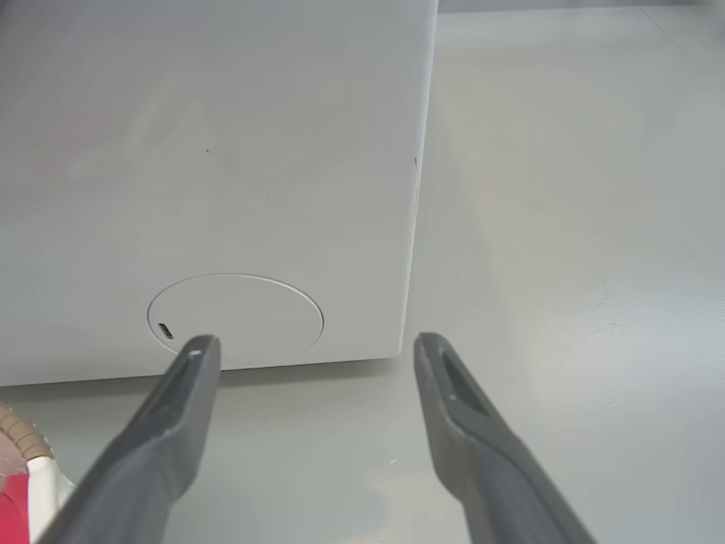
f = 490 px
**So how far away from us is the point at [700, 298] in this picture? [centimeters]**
40 centimeters.

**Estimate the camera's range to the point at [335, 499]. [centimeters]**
31 centimeters.

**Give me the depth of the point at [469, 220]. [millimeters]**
463 millimeters.

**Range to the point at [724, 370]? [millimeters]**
357 millimeters.

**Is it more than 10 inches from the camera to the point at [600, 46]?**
Yes.

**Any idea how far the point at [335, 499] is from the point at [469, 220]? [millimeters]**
272 millimeters.

